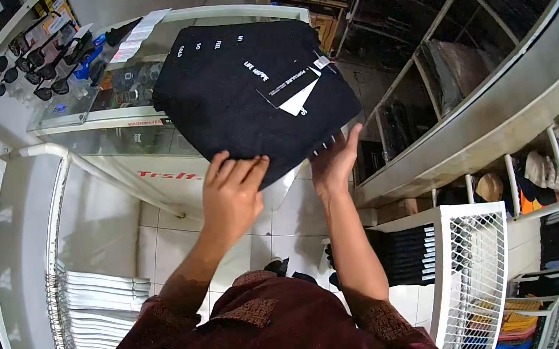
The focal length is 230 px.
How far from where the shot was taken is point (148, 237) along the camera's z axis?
1.300 meters

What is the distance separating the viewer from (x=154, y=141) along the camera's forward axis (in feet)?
2.058

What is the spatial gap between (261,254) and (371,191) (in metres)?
0.795

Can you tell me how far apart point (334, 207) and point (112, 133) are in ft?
2.307

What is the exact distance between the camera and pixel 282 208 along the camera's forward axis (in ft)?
4.875

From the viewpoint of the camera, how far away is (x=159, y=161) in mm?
782

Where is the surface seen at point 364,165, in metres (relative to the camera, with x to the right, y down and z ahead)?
(0.602, -0.069, 1.519)

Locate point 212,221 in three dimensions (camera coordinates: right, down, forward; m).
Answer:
(-0.097, 0.068, 0.313)

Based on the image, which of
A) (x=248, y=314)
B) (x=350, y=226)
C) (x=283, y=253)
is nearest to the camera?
(x=248, y=314)

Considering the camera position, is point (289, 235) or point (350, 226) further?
point (289, 235)

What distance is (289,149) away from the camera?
376mm

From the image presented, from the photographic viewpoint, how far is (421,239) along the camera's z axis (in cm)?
61.7

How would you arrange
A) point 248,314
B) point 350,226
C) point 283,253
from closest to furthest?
point 248,314, point 350,226, point 283,253

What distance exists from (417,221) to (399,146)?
0.623 metres

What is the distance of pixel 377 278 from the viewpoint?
0.341 meters

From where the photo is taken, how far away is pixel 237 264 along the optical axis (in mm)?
1337

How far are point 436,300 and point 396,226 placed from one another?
30.1cm

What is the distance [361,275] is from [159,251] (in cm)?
137.1

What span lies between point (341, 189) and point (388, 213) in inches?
49.07

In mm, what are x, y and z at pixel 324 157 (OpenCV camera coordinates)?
(83, -31, 412)

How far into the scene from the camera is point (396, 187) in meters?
1.105

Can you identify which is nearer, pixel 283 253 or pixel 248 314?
pixel 248 314
